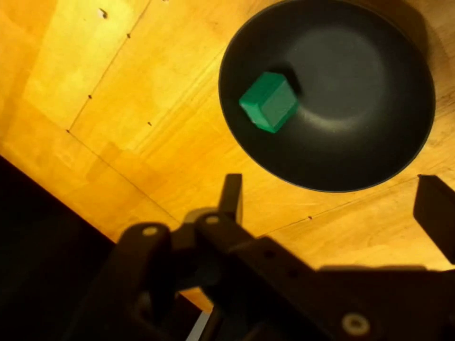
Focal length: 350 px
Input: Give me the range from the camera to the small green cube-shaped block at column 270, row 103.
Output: 30.8 cm
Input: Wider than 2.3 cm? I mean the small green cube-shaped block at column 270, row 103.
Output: yes
